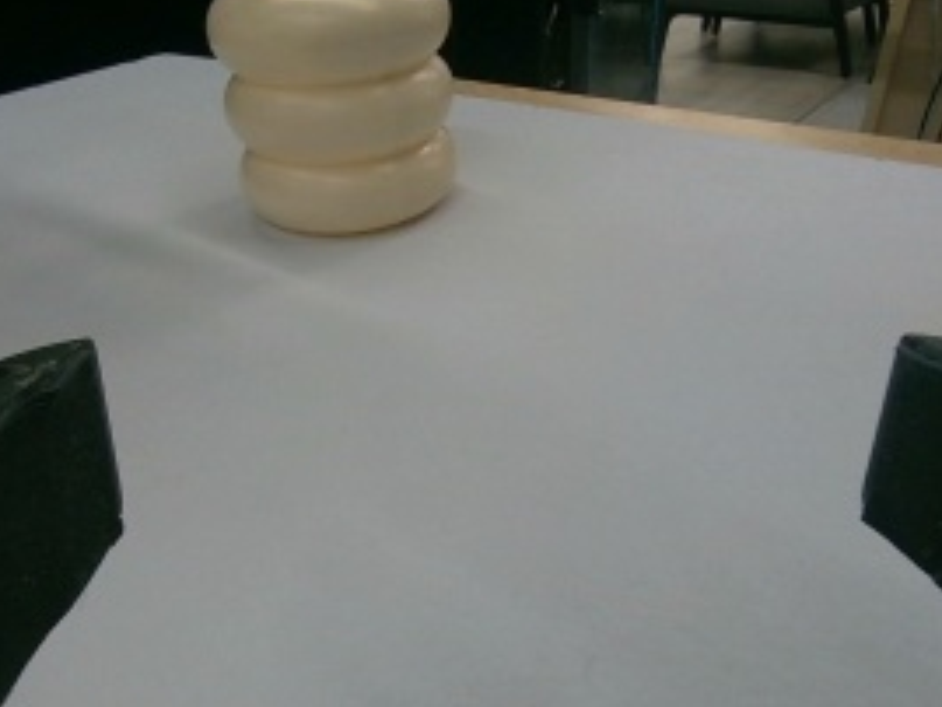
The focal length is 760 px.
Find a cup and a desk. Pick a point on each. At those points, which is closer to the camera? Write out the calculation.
Cup: pixel (334, 103), depth ~ 30.5 cm
Desk: pixel (607, 449), depth ~ 21.2 cm
Compare the depths: 21.2 < 30.5
Answer: desk
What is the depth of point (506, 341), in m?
0.26
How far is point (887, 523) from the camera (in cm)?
9.0
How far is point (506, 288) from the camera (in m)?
0.29
